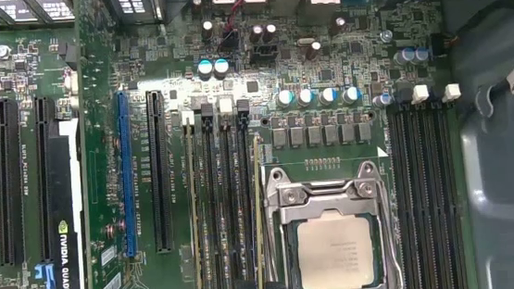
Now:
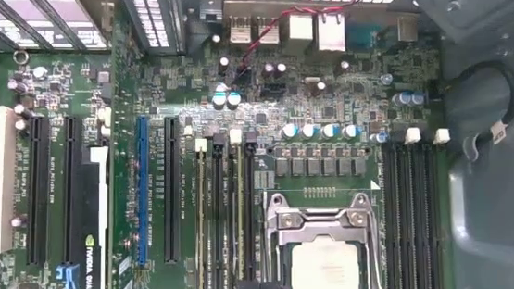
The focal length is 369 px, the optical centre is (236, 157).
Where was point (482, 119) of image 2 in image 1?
[495, 69]
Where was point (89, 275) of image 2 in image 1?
[65, 267]
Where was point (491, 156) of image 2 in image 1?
[508, 110]
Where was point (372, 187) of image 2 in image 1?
[379, 154]
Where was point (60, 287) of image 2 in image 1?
[42, 288]
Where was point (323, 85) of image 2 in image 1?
[318, 45]
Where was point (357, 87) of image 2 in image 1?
[355, 47]
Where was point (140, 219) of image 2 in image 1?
[126, 206]
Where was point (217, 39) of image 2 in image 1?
[197, 1]
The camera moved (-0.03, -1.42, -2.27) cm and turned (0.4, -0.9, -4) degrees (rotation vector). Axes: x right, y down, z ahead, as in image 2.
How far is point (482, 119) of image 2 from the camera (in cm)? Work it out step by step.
Match in image 1: (495, 69)
Lens distortion: small
Corrected for the turn = (495, 69) rotated by (-0.4, 0.9, 4) degrees = (509, 89)
Parallax in y = 89 − 119 = -30 px
Pixels from centre = 89 − 157 = -68 px
Depth = (focal length × move down − pixels from centre × move ahead) ÷ parallax = (369 × (-1.42) − (-68) × (-2.27)) ÷ (-30) = (-523.98 − 154.36) ÷ (-30) = -678.34 ÷ (-30) = 22.6 cm
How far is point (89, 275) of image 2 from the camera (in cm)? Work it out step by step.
Match in image 1: (65, 267)
Lens distortion: small
Corrected for the turn = (65, 267) rotated by (-0.4, 0.9, 4) degrees = (64, 257)
Parallax in x = 64 − 89 = -25 px
Pixels from centre = 64 − 236 = -172 px
Depth = (focal length × move right − pixels from centre × move ahead) ÷ parallax = (369 × (-0.03) − (-172) × (-2.27)) ÷ (-25) = (-11.07 − 390.44) ÷ (-25) = -401.51 ÷ (-25) = 16.1 cm
